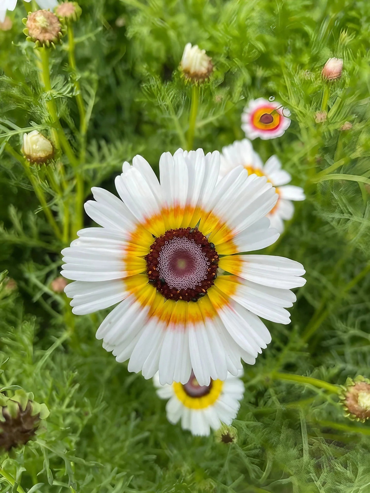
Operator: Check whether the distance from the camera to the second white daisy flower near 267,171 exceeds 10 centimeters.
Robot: yes
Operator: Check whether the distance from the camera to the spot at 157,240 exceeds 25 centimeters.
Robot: no
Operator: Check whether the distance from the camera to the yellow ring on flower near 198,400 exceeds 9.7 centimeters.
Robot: yes
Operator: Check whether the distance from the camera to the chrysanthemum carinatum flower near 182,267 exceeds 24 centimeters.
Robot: no
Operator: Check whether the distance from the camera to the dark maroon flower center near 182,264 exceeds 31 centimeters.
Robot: no
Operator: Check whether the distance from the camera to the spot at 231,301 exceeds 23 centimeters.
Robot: no
